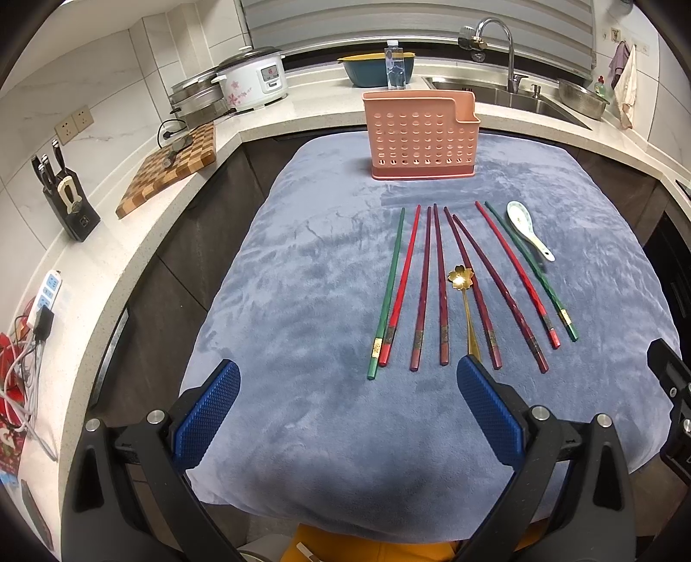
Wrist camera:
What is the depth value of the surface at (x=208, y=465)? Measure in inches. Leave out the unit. 7.3
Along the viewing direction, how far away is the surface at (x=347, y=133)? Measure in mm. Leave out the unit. 585
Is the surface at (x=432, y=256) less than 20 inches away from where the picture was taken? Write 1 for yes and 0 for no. 1
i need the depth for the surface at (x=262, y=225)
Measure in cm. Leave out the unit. 40.2
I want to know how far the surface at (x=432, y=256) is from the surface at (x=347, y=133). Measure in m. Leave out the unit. 0.447
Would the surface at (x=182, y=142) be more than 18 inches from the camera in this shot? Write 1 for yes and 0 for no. 1
